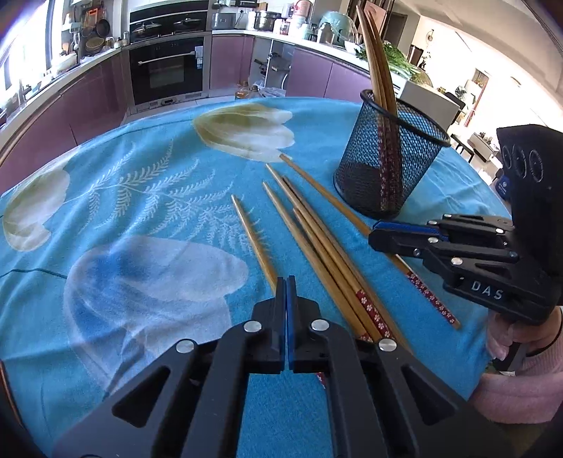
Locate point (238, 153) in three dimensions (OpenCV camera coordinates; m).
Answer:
(-0.048, -0.078, 0.217)

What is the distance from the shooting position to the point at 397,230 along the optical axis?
0.14 metres

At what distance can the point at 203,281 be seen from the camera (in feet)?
0.43

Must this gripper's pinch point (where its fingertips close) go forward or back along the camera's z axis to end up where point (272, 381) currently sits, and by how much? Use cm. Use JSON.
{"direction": "back", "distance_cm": 2.9}

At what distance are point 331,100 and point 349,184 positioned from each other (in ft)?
0.78

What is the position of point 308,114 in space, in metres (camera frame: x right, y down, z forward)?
(0.035, -0.165, 0.287)

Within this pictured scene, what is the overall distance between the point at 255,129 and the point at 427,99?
0.84m

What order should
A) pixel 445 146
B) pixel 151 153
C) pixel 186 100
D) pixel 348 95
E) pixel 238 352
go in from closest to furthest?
1. pixel 238 352
2. pixel 445 146
3. pixel 151 153
4. pixel 348 95
5. pixel 186 100

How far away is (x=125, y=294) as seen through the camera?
11.2 cm

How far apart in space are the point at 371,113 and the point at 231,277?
0.514ft

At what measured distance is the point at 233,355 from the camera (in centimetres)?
6.0

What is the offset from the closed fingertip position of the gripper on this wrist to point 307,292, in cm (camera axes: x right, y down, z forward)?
(1.6, 0.9, 0.9)

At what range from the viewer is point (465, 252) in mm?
94

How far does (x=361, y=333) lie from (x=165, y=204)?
177 mm

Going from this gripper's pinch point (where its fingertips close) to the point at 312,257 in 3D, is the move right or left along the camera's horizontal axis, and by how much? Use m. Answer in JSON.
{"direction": "right", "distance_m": 0.020}

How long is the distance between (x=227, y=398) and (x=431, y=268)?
12.8 centimetres

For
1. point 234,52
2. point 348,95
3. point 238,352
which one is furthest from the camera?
point 234,52

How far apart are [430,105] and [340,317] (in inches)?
39.17

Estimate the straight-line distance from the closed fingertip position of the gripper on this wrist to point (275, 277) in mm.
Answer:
12

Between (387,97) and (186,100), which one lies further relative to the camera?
(186,100)

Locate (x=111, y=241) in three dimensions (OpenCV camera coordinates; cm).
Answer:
(-13.5, 1.1, 13.1)

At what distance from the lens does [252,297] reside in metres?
0.13

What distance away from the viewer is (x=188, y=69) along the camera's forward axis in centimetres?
159.9

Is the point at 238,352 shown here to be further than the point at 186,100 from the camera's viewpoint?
No

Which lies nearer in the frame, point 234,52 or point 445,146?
point 445,146

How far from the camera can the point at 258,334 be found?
0.07 m

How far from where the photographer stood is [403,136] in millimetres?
131
